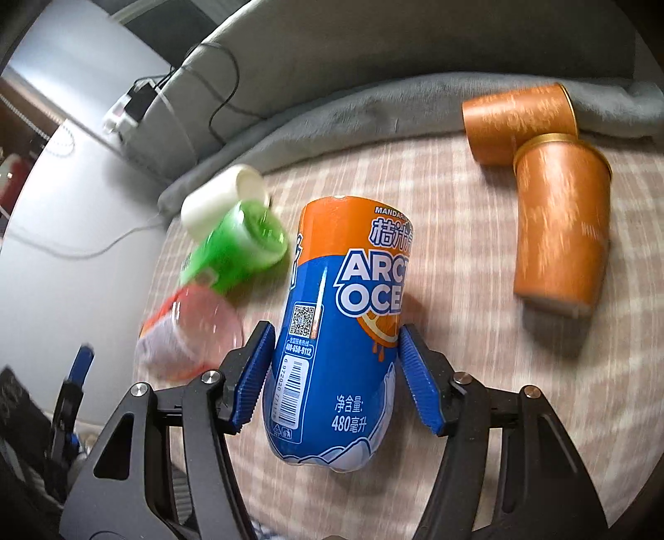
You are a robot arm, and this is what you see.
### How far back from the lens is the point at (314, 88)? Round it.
I'd say 24cm.

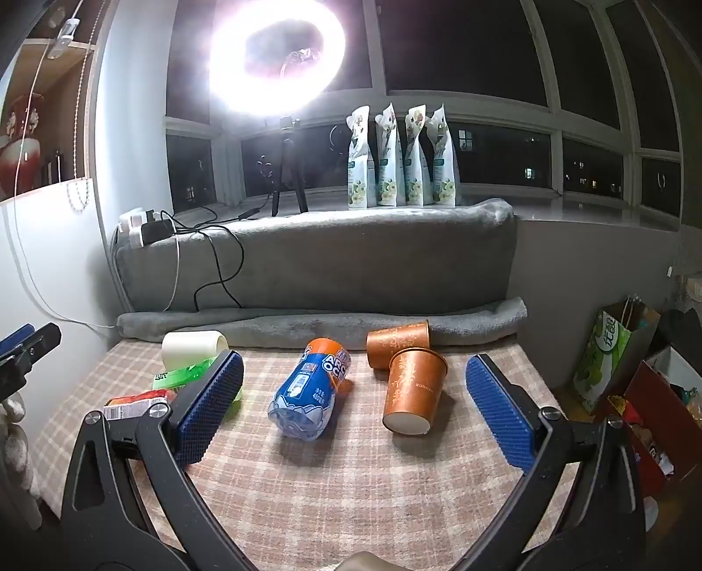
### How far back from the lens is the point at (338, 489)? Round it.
I'd say 20cm.

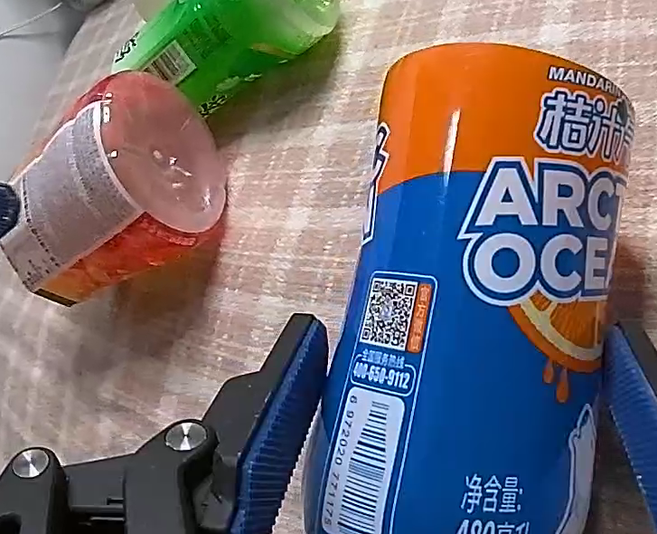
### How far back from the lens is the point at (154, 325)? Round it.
I'd say 26cm.

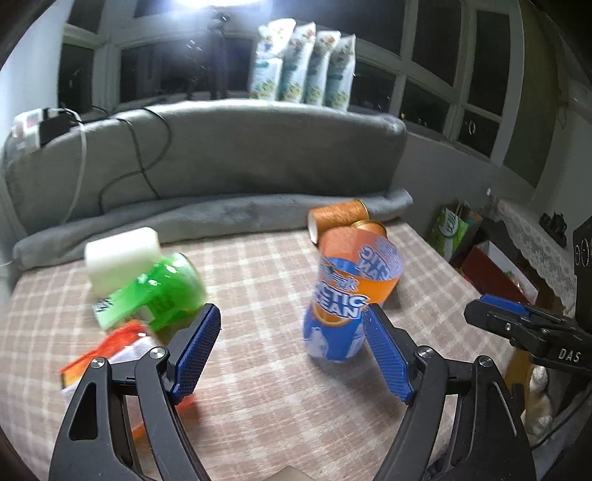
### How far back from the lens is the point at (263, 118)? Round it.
I'd say 31cm.

